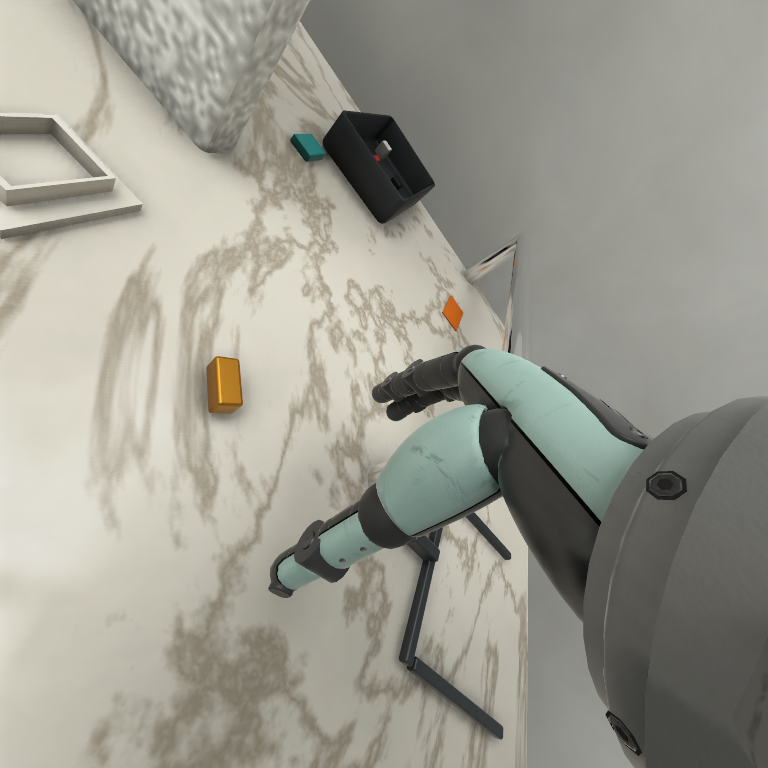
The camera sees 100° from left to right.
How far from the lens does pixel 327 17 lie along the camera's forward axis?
62.6 centimetres

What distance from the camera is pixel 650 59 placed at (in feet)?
1.718

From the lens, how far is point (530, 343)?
26.5cm

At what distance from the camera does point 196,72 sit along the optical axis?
0.219m

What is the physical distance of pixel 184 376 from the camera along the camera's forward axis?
179 mm

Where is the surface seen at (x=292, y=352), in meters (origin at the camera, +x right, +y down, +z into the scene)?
(-0.069, -0.024, 0.241)

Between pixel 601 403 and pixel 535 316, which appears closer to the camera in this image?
pixel 601 403

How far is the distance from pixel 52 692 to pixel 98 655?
0.042ft

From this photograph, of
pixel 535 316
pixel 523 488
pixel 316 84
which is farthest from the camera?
pixel 535 316

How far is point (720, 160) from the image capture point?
0.562 m

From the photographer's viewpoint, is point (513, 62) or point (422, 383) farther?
point (513, 62)

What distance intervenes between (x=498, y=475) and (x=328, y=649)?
0.582ft

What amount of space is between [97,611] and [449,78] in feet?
2.856

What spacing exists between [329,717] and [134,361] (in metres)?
0.211

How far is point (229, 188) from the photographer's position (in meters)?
0.257

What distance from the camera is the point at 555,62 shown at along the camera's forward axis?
1.838ft

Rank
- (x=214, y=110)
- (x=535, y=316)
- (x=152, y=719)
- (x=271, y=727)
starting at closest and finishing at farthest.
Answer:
(x=152, y=719)
(x=271, y=727)
(x=214, y=110)
(x=535, y=316)

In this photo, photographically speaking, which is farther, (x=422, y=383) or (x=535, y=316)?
(x=535, y=316)

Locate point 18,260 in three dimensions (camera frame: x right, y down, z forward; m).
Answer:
(-0.167, -0.056, 0.147)

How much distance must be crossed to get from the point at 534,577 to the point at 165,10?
141.7 cm

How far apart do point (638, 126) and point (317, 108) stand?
0.568 meters

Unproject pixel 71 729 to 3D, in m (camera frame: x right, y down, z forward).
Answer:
(-0.107, 0.119, 0.110)

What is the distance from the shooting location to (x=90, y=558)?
12.8 centimetres
